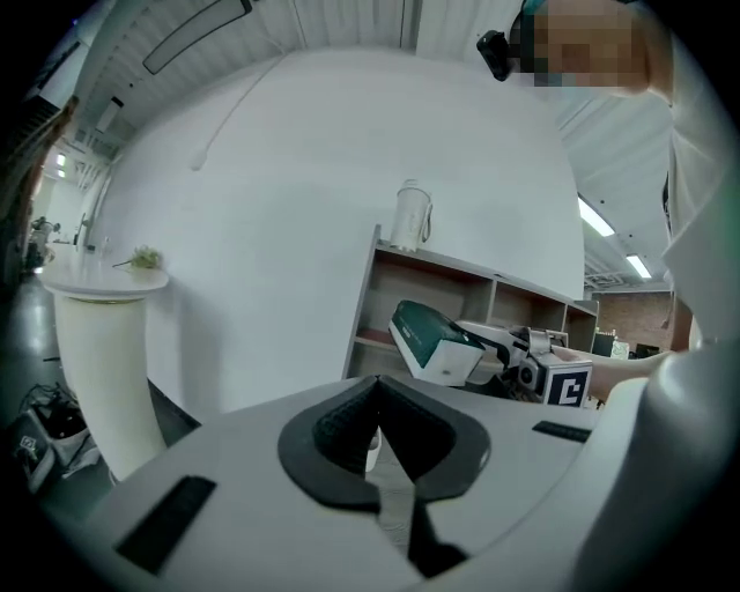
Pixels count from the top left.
Q1. Between the spot at pixel x=274, y=209 and the spot at pixel x=444, y=330, what's the distance? Report lengths in cm. Number only.
A1. 64.8

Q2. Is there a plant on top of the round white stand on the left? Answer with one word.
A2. Yes

Q3. Quick check: how far is the spot at x=435, y=342 from the spot at pixel x=417, y=222? Report lengths in cm. Number only.
A3. 32.0

Q4. Depth to the spot at pixel x=274, y=209, please. Report lengths in cm. Number only.
A4. 54.0

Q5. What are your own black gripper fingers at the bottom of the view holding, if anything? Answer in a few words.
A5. Nothing that can be seen

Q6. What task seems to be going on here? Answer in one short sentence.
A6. A person seems to be using hand-held grippers to move a green and white box near a shelf.

